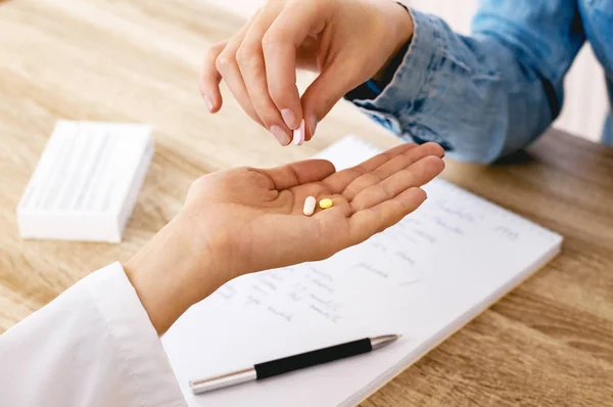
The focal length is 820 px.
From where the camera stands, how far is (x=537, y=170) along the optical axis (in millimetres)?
995

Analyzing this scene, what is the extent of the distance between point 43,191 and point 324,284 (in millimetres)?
333

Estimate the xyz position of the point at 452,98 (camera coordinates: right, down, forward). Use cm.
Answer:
(17, -12, 98)

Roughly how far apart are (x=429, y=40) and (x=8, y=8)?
77 cm

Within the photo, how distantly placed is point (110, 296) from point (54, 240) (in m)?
0.26

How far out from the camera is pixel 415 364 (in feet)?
2.42

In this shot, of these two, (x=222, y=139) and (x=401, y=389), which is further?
(x=222, y=139)

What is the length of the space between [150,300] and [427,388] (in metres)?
0.25

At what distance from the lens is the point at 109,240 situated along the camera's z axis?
2.91 feet

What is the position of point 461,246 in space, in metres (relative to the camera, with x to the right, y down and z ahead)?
(0.16, 0.05, 0.86)

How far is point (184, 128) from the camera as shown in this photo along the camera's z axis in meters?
1.08

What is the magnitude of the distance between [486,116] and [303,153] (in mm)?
230

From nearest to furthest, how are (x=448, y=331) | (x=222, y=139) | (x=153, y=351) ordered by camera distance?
(x=153, y=351)
(x=448, y=331)
(x=222, y=139)

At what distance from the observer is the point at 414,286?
0.81 m

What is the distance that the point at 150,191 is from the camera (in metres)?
0.96

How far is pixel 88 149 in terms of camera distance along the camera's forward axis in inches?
38.2

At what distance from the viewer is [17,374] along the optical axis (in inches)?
25.1

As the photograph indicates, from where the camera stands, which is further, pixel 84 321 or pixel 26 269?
pixel 26 269

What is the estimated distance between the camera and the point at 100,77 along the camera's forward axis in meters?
1.18

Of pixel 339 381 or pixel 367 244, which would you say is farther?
pixel 367 244

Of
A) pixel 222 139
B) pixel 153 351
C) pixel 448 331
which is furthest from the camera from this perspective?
pixel 222 139

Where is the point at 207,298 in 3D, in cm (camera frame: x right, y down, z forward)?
(-10, 9, 80)

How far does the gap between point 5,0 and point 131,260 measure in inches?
34.3
